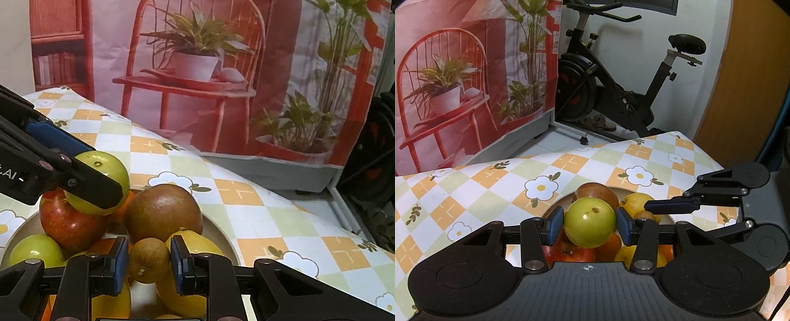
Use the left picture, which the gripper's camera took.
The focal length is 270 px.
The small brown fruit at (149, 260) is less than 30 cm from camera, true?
Yes

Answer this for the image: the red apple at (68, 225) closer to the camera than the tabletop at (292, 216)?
Yes

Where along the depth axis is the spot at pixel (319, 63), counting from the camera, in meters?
0.905 m

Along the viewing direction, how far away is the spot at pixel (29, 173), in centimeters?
10.7 cm

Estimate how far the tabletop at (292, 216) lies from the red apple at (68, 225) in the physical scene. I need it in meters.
0.275 m

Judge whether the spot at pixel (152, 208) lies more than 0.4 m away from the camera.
No

